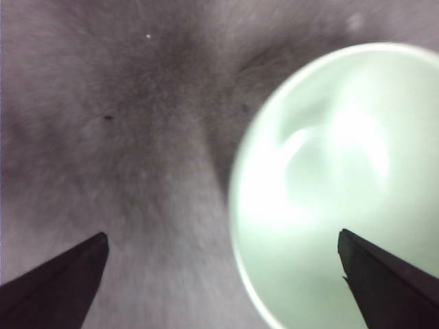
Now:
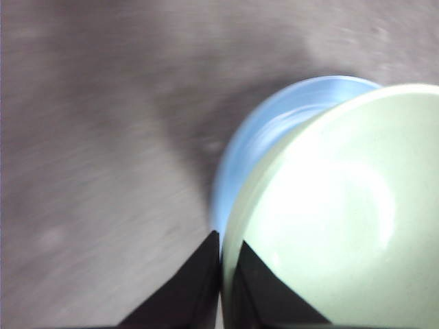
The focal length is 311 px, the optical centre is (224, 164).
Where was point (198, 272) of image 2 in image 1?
on the gripper
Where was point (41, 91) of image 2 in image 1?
out of view
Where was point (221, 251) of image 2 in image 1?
on the gripper
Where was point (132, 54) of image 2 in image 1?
out of view
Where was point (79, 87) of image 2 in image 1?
out of view
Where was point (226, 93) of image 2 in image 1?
out of view
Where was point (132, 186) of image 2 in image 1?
out of view
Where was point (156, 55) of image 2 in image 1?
out of view
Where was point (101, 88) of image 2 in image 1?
out of view
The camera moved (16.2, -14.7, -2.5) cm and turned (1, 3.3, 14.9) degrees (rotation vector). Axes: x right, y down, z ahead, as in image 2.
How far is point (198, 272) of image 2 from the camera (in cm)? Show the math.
Match in image 1: it moves with the camera, so can't triangulate
Estimated depth ≈ 8.9 cm
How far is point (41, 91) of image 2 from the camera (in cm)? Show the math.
Match in image 1: out of view, so can't triangulate
Estimated depth ≈ 21.0 cm
